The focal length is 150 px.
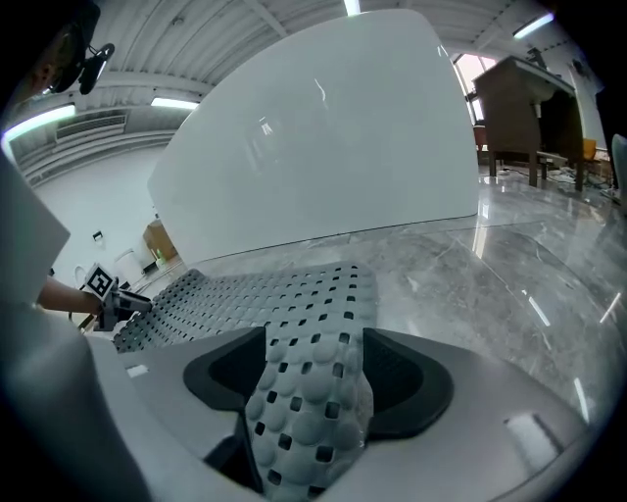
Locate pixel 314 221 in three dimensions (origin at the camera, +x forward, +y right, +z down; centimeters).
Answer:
(37.9, 0.2, -8.3)

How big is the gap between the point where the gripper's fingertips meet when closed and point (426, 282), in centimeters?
16.8

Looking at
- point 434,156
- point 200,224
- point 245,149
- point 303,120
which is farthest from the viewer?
point 200,224

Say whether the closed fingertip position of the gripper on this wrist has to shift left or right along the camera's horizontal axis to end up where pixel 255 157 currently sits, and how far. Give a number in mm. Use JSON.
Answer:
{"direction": "left", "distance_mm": 145}

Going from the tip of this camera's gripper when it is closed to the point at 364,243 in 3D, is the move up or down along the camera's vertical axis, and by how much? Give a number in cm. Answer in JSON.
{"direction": "up", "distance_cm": 7.3}

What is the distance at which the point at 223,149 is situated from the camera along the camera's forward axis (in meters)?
0.338

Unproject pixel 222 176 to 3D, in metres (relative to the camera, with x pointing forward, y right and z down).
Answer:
(0.385, -0.279, -0.234)

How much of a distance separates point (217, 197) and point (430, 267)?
0.591m

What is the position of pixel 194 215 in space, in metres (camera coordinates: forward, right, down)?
(0.505, -0.492, -0.156)

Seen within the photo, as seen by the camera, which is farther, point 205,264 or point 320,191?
point 205,264

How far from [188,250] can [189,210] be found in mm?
268

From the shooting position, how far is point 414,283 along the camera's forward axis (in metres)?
0.174

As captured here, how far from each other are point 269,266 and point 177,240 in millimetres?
713

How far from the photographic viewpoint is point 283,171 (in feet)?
1.097

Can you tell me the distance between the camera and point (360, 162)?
0.280 metres

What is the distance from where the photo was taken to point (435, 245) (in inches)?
8.59

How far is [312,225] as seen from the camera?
0.387m

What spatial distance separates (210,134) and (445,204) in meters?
0.660

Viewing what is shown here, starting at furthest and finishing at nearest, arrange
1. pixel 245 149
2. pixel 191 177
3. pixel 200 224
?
1. pixel 200 224
2. pixel 191 177
3. pixel 245 149

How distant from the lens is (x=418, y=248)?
228mm

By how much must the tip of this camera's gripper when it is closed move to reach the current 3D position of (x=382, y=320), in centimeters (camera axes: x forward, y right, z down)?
(4.5, 8.4, 2.3)

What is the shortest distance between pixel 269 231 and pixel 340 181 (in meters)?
0.249

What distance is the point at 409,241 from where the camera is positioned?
25.4cm

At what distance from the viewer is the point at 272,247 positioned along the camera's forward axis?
46.6 centimetres

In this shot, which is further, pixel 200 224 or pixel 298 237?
pixel 200 224

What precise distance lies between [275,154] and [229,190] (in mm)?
194

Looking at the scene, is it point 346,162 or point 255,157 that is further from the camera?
point 255,157
